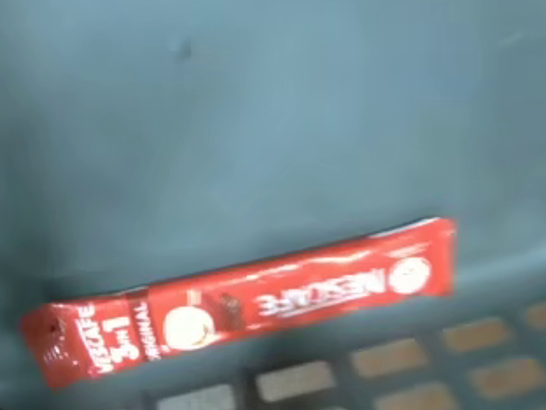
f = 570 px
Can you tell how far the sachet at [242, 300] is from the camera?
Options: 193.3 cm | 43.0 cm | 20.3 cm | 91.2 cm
20.3 cm
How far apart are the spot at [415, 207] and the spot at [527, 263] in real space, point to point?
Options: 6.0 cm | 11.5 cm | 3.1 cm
6.0 cm
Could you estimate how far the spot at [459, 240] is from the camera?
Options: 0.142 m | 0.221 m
0.221 m
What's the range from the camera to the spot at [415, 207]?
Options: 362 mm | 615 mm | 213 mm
213 mm
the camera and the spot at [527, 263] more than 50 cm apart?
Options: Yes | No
No
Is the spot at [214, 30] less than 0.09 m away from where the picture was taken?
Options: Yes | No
No
